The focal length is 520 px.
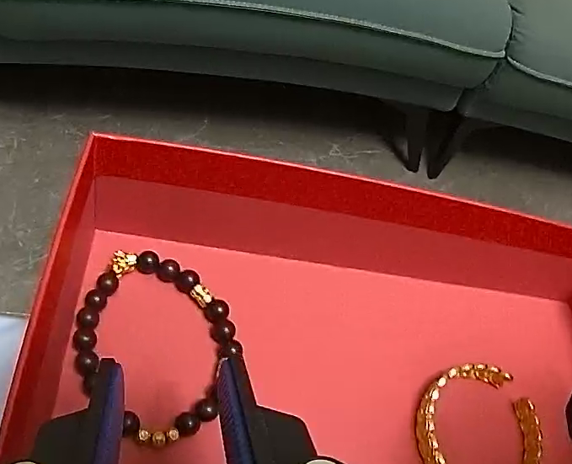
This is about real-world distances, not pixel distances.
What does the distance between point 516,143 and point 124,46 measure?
2.892ft

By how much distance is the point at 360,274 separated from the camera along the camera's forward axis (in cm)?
22.1

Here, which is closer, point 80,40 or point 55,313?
point 55,313

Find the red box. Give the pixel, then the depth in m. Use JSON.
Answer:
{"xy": [371, 194], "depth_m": 0.195}

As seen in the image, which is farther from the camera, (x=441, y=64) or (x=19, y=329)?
(x=441, y=64)

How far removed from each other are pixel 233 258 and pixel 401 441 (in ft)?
0.32

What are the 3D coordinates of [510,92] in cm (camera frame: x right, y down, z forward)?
(35.0, -20.9, 72.7)

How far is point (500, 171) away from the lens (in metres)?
1.01

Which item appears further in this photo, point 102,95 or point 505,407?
point 102,95

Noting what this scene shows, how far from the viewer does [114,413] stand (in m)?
0.10

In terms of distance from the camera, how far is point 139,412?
0.514 ft

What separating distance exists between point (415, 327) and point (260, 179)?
0.290ft

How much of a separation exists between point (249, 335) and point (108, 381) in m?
0.09

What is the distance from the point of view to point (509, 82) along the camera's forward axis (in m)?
0.71

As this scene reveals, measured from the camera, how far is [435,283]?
229mm

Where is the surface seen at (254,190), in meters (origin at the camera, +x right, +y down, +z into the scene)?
(-0.011, -0.015, 0.191)

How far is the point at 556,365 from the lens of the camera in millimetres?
219

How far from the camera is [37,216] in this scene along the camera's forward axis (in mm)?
660
